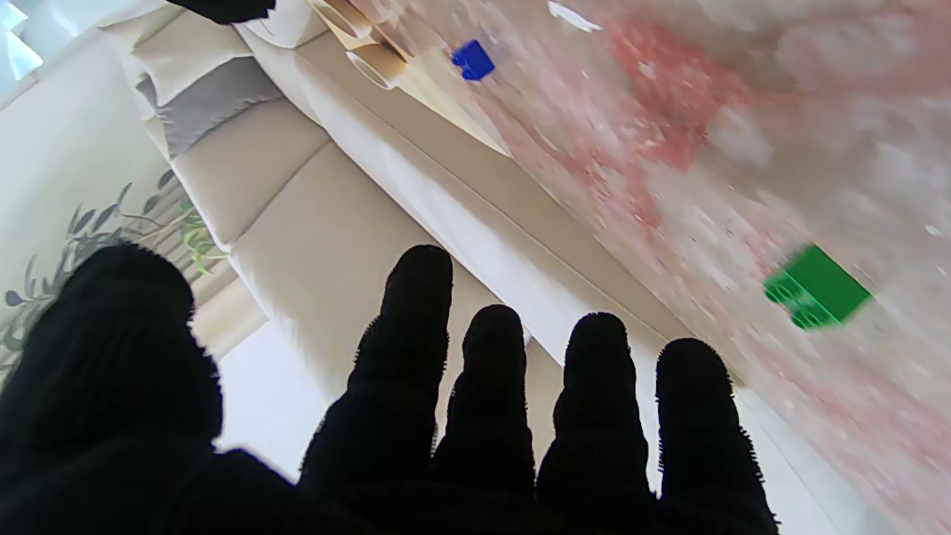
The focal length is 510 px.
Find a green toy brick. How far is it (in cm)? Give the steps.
Pixel: (809, 287)
Endpoints: (791, 316), (840, 266)
Span in pixels = √((840 - 791)² + (316 - 266)²) = 70 px
Actual span ≈ 3.2 cm
Depth = focal length × actual span / span in pixels = 510 × 3.2 / 70 = 23.3 cm
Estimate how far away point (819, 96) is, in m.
0.170
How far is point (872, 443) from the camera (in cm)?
32.7
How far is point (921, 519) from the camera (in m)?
0.346
